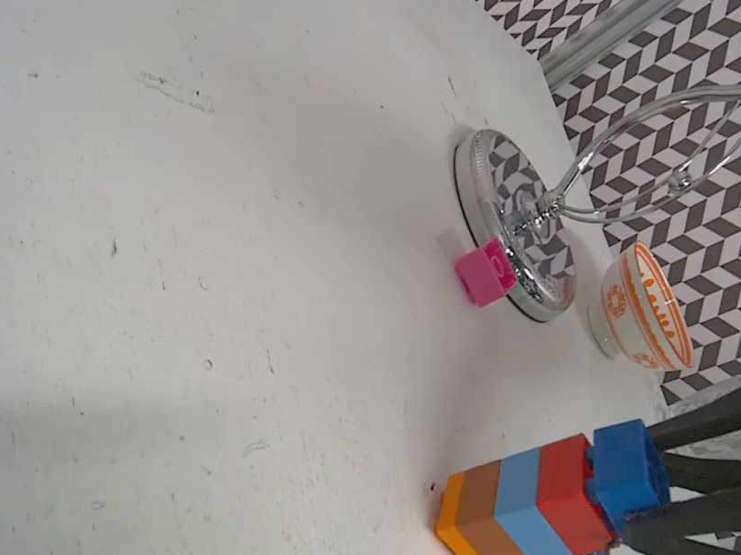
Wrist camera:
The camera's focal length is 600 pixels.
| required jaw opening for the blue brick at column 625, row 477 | 1.1 inches |
